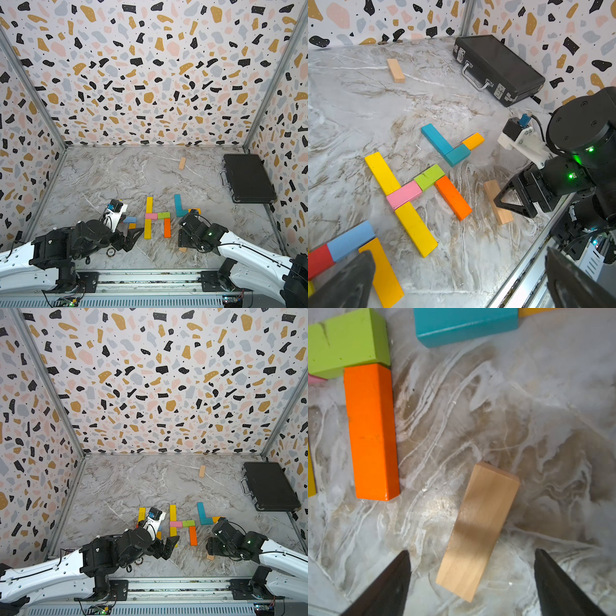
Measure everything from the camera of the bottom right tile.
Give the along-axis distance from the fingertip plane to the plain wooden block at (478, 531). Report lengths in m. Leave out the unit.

0.018

